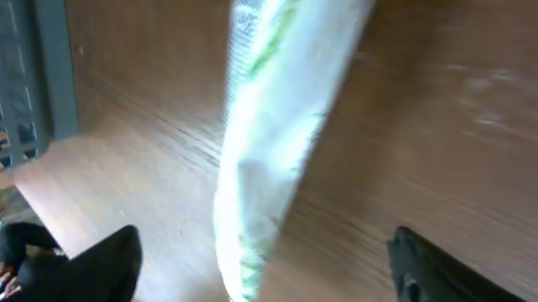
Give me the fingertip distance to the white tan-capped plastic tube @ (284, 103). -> Approx. 0.05 meters.
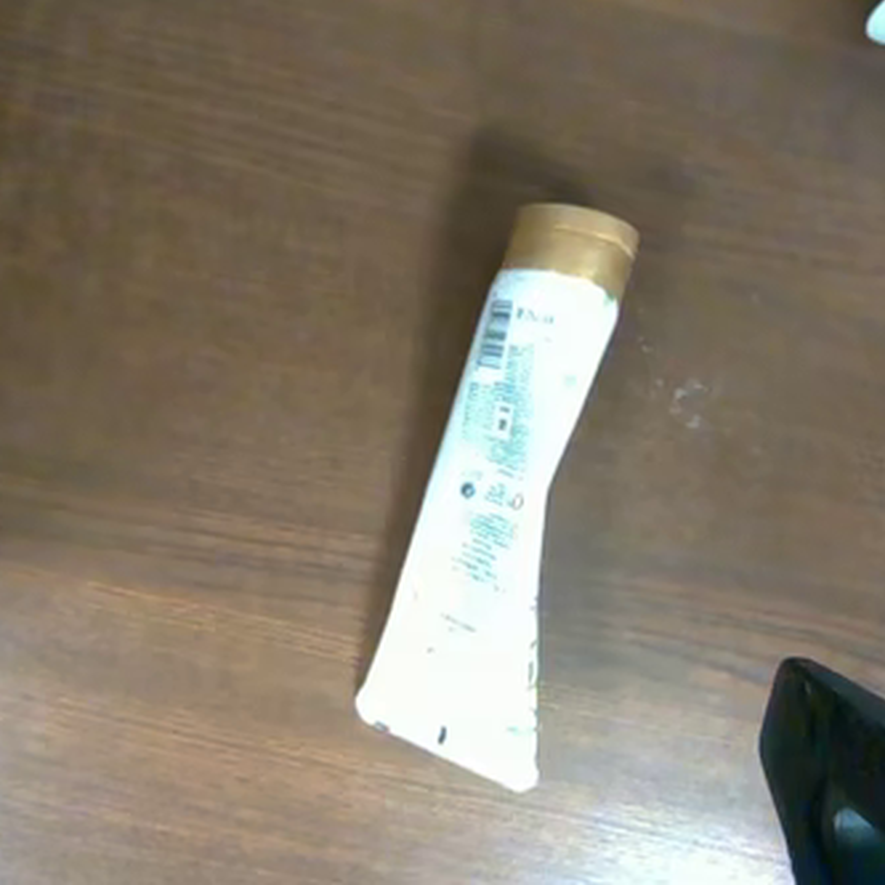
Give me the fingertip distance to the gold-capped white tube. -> Approx. 0.23 meters.
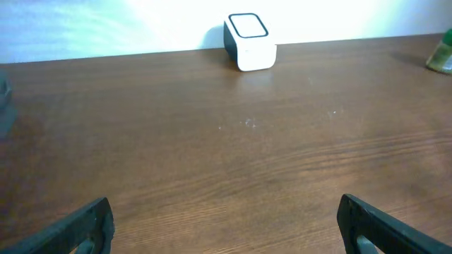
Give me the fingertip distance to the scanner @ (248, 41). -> Approx. 0.43 meters.
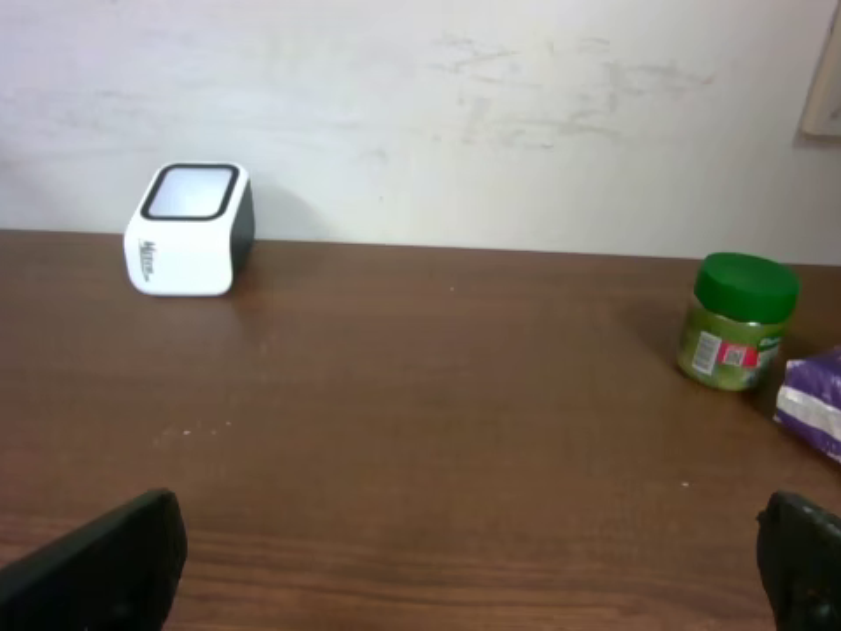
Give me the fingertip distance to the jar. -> Approx. 0.34 meters.
